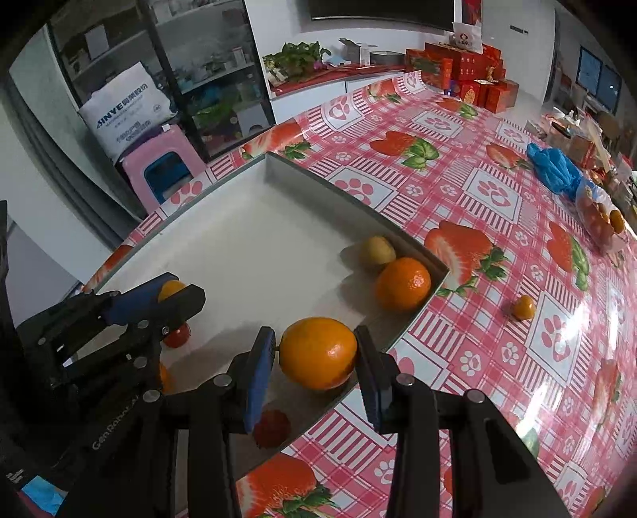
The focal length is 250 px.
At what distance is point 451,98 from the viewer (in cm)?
36.3

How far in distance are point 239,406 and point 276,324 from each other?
0.107 m

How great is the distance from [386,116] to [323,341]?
37.4 centimetres

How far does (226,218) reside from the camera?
23.6 cm

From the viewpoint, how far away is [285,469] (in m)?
0.123

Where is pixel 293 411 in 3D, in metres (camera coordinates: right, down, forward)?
(-0.012, 0.090, 0.141)

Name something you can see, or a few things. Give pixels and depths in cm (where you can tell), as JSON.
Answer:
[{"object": "yellowish-brown fruit", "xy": [378, 250], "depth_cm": 17.0}, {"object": "counter", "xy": [498, 191], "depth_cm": 22.0}, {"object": "blue plastic bag", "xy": [553, 167]}, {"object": "tiny orange fruit", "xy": [524, 308]}, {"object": "red strawberry-like fruit", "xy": [272, 428], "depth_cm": 12.1}]

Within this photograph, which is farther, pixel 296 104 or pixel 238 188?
pixel 296 104

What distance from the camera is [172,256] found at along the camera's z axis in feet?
0.719

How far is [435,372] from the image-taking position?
14.4cm

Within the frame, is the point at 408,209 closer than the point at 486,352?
No

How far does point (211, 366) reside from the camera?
0.162 metres

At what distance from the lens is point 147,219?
20.7 centimetres

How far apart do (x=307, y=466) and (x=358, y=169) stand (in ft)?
0.927

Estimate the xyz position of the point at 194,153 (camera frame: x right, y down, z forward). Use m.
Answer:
(-0.490, -0.495, 0.851)

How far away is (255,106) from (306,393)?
1479 mm

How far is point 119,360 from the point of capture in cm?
7.8

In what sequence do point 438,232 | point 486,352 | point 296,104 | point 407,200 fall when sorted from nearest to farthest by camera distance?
1. point 486,352
2. point 438,232
3. point 407,200
4. point 296,104
